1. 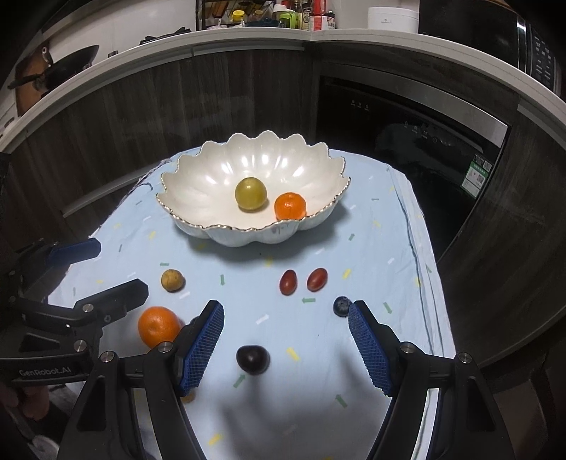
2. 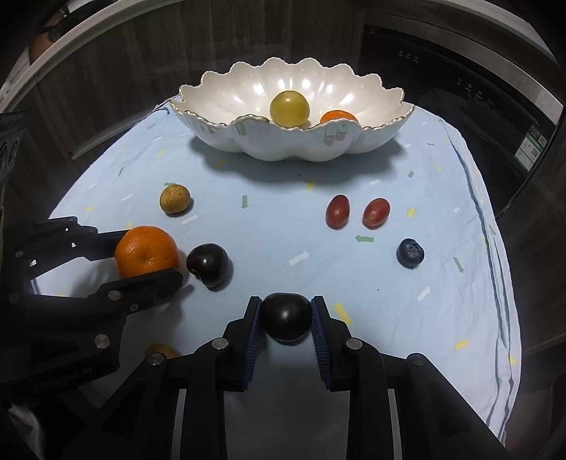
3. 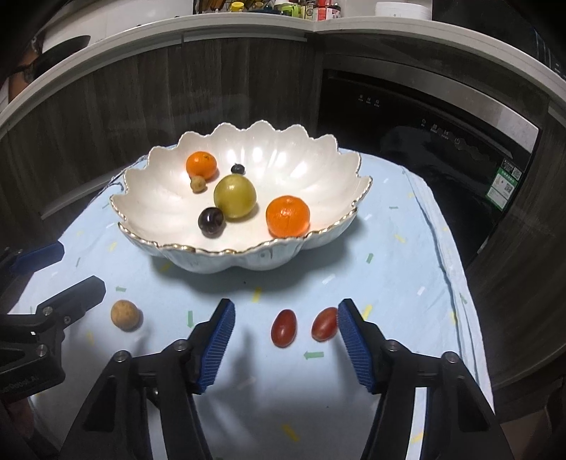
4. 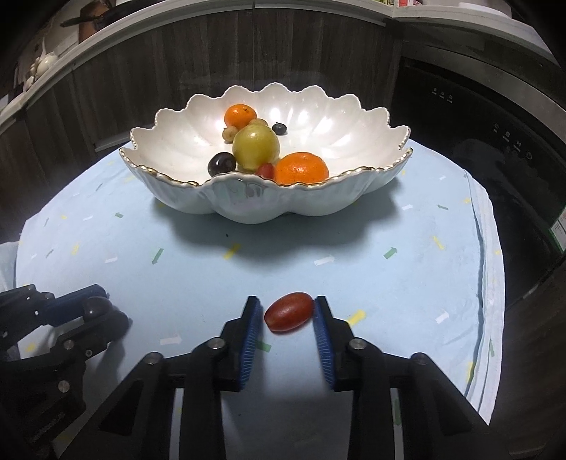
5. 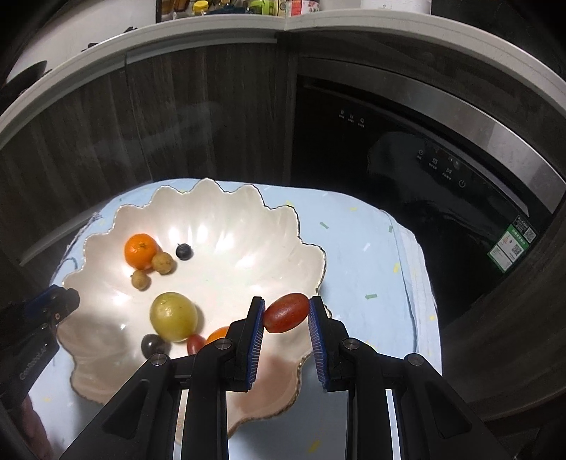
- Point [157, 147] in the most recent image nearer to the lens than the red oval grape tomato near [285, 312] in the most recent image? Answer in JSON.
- {"estimate": false}
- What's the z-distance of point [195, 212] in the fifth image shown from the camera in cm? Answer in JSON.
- {"estimate_cm": 26.0}
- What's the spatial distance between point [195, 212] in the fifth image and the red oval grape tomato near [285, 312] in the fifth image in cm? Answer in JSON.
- {"estimate_cm": 20.2}
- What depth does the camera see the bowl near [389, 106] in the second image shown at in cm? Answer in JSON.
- {"estimate_cm": 21.1}
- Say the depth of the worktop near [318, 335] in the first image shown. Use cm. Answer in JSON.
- {"estimate_cm": 20.4}
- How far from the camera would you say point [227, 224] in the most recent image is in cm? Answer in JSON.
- {"estimate_cm": 25.8}
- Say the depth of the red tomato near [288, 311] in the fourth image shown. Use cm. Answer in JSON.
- {"estimate_cm": 11.3}
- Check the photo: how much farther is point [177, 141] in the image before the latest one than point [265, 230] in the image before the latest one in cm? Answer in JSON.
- {"estimate_cm": 5.5}
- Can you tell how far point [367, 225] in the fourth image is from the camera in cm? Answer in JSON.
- {"estimate_cm": 17.4}
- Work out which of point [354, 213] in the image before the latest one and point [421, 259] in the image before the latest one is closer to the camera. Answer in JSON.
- {"estimate": "point [421, 259] in the image before the latest one"}
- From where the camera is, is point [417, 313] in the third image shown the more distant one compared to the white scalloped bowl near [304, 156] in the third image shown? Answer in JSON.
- {"estimate": false}
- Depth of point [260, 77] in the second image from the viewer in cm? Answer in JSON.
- {"estimate_cm": 28.0}
